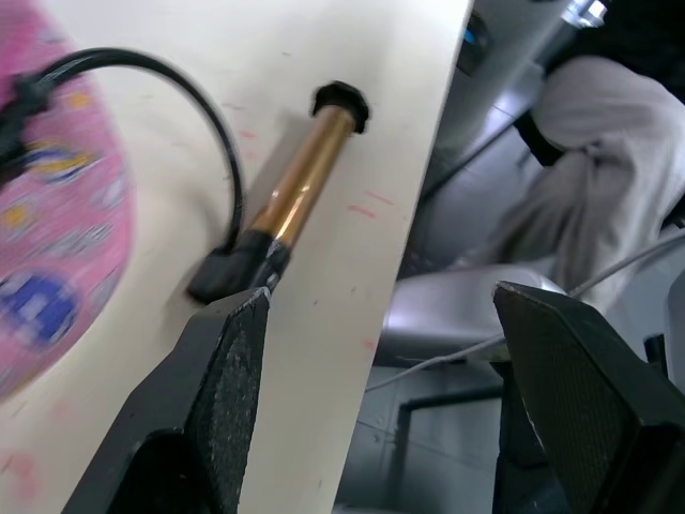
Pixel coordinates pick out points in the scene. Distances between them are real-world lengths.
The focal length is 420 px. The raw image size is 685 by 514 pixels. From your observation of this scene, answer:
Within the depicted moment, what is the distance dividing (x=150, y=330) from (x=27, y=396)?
0.057m

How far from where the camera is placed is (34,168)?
0.143m

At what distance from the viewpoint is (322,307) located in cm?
25.8

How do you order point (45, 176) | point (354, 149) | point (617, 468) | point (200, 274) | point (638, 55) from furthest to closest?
point (638, 55) > point (354, 149) > point (200, 274) > point (45, 176) > point (617, 468)

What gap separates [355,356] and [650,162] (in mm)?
682

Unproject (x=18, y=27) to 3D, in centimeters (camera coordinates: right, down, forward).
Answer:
(-11.2, -7.9, 14.5)

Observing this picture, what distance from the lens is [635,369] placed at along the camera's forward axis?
0.064 metres

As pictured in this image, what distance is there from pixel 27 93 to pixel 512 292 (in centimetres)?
15.9

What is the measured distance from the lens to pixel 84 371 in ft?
0.646

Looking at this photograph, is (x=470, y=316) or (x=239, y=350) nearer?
(x=239, y=350)

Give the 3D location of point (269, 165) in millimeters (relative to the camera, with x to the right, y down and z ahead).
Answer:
(-52, -64, 300)

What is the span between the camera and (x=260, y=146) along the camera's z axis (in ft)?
1.005

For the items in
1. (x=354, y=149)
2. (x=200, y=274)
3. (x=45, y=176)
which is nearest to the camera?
(x=45, y=176)

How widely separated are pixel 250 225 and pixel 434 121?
0.231 meters

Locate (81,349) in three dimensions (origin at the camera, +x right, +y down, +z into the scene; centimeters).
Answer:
(-12.5, 4.5, 20.0)

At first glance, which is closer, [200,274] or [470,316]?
[200,274]

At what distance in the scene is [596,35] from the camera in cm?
88.8

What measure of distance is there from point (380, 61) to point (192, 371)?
0.414 m

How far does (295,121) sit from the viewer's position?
33.4 centimetres

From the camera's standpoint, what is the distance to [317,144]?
0.284 m

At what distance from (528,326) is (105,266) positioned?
160 millimetres

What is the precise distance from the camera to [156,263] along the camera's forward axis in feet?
0.761

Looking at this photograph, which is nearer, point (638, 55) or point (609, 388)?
point (609, 388)
